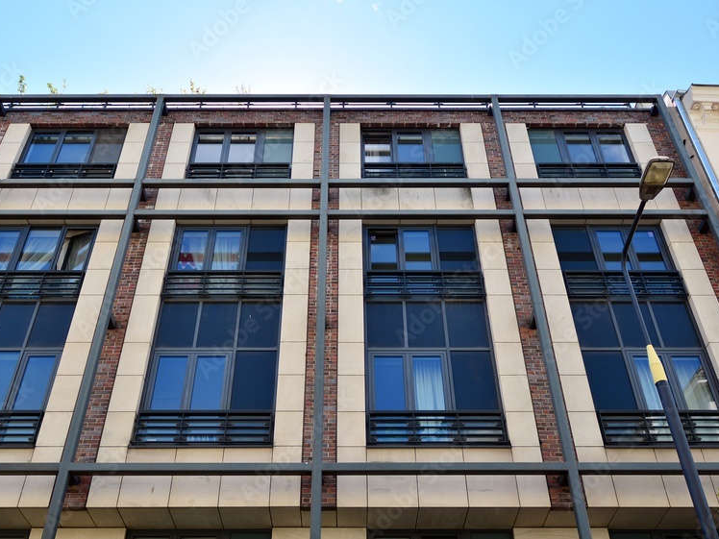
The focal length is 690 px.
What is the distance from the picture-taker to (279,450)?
12.8 meters

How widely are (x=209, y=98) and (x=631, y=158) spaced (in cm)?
1147

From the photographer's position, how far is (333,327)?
14514 millimetres

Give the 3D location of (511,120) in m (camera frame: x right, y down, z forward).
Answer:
(4.17, -4.08, 18.89)

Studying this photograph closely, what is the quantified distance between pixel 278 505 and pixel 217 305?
4.95m

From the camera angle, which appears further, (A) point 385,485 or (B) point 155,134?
(B) point 155,134

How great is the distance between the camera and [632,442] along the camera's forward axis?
43.2 feet

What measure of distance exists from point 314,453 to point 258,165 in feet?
27.2

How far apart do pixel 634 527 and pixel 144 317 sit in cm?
1052

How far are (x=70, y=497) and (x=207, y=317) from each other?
14.9 ft

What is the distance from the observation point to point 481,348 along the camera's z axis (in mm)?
14589

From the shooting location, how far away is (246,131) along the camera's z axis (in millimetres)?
18790

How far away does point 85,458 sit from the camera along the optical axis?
12.6 m

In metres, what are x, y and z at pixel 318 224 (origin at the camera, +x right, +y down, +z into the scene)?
(-0.98, -1.08, 16.33)

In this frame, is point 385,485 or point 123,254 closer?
point 385,485

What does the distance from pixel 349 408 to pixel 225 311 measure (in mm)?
3763

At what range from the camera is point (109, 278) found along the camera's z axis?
14.9 m

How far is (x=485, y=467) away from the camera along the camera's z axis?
12151 mm

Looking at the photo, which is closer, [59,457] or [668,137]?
[59,457]

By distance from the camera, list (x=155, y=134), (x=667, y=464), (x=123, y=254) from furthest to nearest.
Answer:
(x=155, y=134), (x=123, y=254), (x=667, y=464)

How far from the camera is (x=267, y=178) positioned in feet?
57.2

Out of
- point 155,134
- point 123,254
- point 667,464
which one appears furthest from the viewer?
point 155,134

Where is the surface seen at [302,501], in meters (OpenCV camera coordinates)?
(-1.02, 4.11, 12.14)
